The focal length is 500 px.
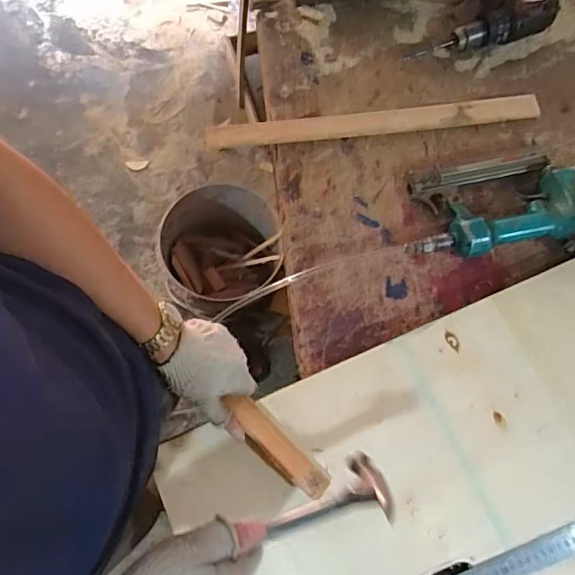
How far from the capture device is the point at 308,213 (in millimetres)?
679

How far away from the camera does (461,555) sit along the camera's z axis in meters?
0.57

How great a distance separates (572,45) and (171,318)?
27.61 inches

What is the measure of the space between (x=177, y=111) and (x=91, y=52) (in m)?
0.33

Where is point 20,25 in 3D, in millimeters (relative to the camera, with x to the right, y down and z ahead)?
(-853, -837, 1510)

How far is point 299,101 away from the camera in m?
0.71

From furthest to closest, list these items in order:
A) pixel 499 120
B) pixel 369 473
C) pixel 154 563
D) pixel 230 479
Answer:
pixel 499 120 > pixel 230 479 > pixel 369 473 > pixel 154 563

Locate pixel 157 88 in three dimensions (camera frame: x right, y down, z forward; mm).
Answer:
(-389, -598, 1458)

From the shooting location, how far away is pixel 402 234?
0.69 metres

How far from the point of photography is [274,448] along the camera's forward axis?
0.57 m

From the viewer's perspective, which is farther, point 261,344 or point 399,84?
point 261,344

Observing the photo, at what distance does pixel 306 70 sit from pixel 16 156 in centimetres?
46.9

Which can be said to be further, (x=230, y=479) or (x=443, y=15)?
(x=443, y=15)

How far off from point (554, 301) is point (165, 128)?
1166mm

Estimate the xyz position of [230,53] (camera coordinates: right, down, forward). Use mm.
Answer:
(-173, -697, 1468)

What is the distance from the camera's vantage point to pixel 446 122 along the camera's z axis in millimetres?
722

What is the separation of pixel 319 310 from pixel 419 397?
6.17 inches

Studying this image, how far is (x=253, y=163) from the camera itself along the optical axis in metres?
1.44

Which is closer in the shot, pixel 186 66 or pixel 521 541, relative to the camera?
pixel 521 541

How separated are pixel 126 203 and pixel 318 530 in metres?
1.09

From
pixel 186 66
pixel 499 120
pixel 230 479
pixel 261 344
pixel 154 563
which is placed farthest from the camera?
pixel 186 66

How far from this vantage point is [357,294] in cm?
66.0

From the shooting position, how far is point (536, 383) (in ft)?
2.07
